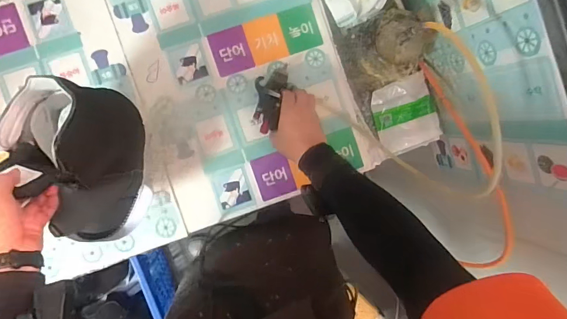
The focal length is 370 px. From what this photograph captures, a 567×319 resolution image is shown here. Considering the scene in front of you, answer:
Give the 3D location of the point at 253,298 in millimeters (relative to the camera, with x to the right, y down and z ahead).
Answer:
(-38, 175, 476)

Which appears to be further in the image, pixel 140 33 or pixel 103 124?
pixel 140 33

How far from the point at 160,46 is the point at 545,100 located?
64.6 cm

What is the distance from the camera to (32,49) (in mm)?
700

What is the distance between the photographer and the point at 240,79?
73.3 centimetres

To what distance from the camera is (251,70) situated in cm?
73.4

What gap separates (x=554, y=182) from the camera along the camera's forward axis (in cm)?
54.3

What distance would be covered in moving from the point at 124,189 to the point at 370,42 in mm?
477

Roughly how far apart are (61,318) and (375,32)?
0.600 meters

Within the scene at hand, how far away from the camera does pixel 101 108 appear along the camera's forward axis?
20.14 inches

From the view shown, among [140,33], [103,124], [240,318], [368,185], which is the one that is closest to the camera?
[240,318]

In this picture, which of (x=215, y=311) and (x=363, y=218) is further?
(x=363, y=218)

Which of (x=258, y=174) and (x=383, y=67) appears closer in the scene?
(x=383, y=67)

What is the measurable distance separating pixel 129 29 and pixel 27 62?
7.88 inches

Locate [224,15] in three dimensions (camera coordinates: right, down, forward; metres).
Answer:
(-0.116, -0.283, 0.722)

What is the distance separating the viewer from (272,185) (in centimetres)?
74.9

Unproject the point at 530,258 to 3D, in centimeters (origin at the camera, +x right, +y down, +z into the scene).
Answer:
(42.5, 16.9, 64.5)

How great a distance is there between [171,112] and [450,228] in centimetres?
65.0

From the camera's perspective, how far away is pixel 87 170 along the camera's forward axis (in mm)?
515

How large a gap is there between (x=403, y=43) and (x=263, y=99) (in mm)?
258

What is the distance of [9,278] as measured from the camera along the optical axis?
402 millimetres

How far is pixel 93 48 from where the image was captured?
27.80 inches

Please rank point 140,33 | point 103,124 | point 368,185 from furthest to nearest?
point 140,33 → point 368,185 → point 103,124
